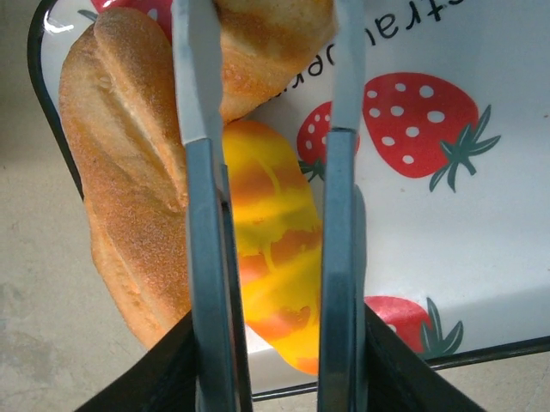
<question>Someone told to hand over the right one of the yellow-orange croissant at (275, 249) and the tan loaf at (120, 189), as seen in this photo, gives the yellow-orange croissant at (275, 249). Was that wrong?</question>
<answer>no</answer>
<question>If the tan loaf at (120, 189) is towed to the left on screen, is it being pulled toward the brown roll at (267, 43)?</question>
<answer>no</answer>
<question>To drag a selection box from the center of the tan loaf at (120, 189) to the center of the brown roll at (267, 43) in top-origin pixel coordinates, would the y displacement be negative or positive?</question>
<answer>negative</answer>
